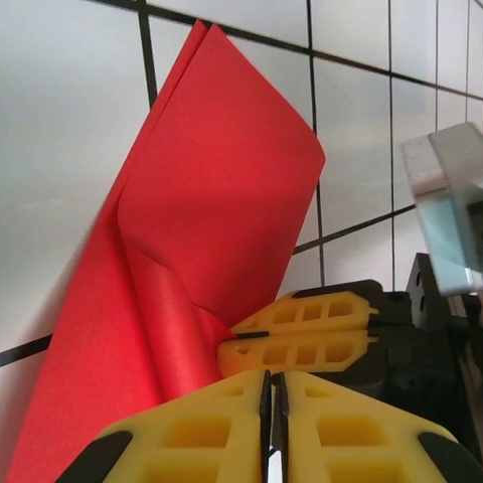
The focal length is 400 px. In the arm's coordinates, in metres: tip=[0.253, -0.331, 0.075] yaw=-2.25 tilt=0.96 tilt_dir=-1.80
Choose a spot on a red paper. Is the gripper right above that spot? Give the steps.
Red paper: at (187, 252)
Spot straight below the gripper: (122, 333)
Error right in the picture ~ 0.029 m
Error up in the picture ~ 0.025 m
Picture right, in the arm's axes = (cos(yaw), sin(yaw)) = (cos(-2.25), sin(-2.25)) = (-0.628, -0.778)
Picture up, in the arm's axes = (-sin(yaw), cos(yaw)) = (0.778, -0.628)
Move = error right * picture right + error up * picture up = 0.029 * (-0.628, -0.778) + 0.025 * (0.778, -0.628) = (0.001, -0.038) m
New position = tip + move = (0.253, -0.331) + (0.001, -0.038) = (0.254, -0.369) m
Length of the move = sqrt(0.001**2 + (-0.038)**2) = 0.038 m
Lined up (within 0.02 m)? 0.038 >= 0.02, so no
